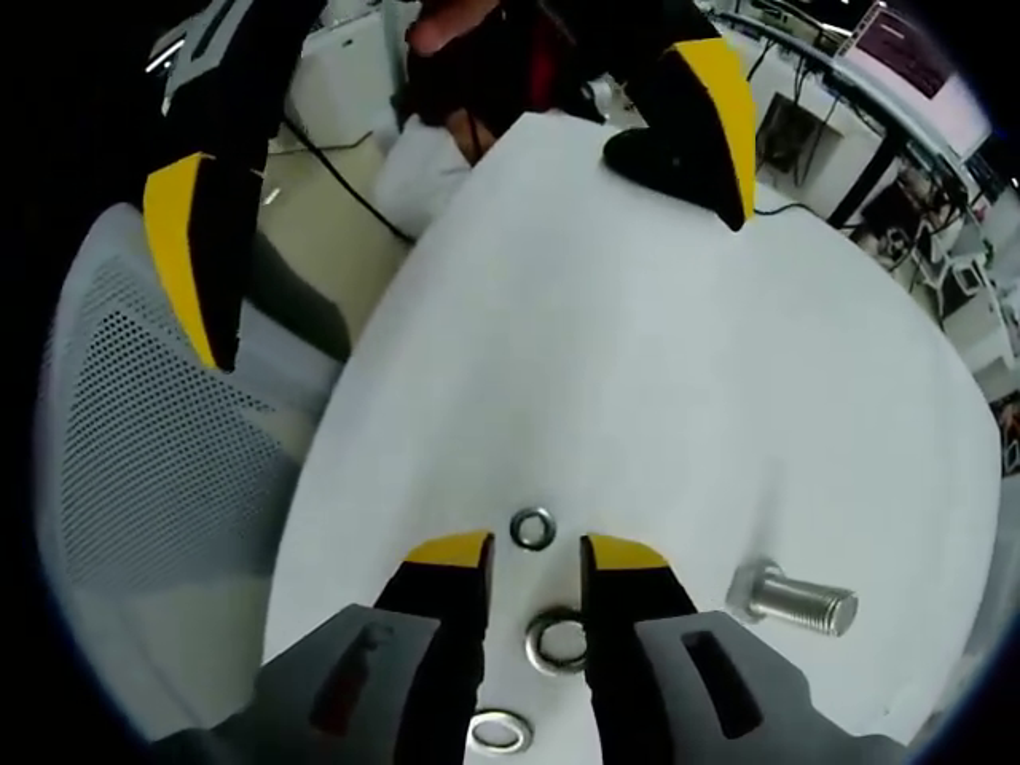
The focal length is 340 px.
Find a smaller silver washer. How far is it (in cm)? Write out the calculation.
Location: (534, 528)
Edge pixels: (510, 529), (555, 529)
Size in the image = 555 - 510 = 45 px
Actual size ~ 1.9 cm
Depth = focal length * actual size / size in the image = 340 * 1.9 / 45 = 14.4 cm
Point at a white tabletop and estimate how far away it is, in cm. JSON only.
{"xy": [638, 353], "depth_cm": 15.8}
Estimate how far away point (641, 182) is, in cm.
19.9
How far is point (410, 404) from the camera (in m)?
0.153
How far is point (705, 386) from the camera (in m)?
0.152
